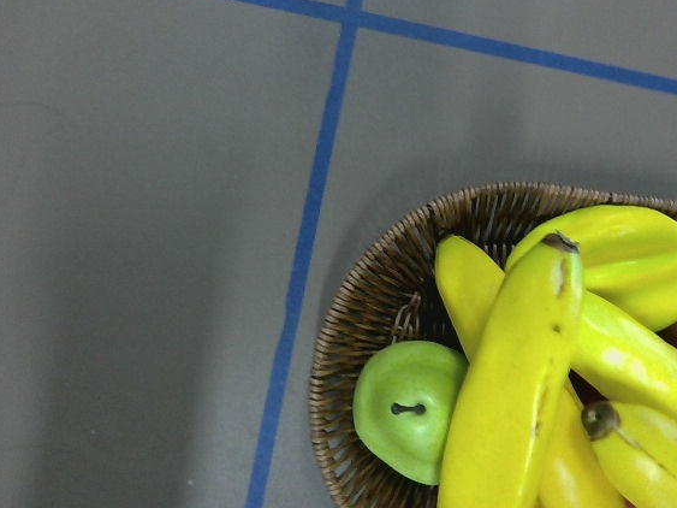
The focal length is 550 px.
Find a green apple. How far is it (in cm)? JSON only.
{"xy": [409, 384], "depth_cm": 24.9}
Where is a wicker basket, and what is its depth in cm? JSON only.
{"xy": [387, 302], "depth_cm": 29.2}
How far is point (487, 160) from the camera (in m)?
0.327
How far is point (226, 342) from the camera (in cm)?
31.0
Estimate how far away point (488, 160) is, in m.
0.327
